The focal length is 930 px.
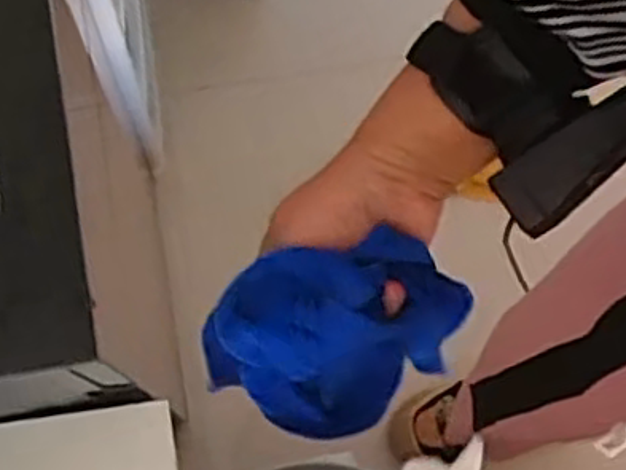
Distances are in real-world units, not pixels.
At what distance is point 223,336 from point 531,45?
0.185 meters

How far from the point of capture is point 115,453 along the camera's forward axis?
0.687m

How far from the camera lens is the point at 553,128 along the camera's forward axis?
427 mm

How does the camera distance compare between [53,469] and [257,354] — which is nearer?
[257,354]

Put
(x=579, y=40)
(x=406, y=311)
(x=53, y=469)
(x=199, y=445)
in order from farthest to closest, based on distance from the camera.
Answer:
(x=199, y=445)
(x=53, y=469)
(x=406, y=311)
(x=579, y=40)

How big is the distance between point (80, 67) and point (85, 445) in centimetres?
72.4

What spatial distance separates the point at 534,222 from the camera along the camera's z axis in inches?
16.78

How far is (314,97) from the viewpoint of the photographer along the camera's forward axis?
139.6 centimetres

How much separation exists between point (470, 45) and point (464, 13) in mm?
16

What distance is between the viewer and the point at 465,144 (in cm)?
44.4

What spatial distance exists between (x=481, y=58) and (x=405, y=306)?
0.116m

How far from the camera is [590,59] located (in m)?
0.396

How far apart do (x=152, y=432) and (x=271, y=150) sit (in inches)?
29.93

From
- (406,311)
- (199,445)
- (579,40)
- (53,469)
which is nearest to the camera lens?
(579,40)

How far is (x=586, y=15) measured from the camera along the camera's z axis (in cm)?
39.2

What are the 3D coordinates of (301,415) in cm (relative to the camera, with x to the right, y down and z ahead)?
(-0.6, 8.7, 45.0)

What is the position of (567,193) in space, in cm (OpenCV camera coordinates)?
(10.9, -1.8, 42.2)

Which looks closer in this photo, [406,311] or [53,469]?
[406,311]

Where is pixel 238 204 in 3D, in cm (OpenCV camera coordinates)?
(-11.4, -4.6, 141.7)

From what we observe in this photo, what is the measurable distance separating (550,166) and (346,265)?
0.320 ft

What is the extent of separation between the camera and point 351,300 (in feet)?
1.371

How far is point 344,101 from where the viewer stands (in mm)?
1406
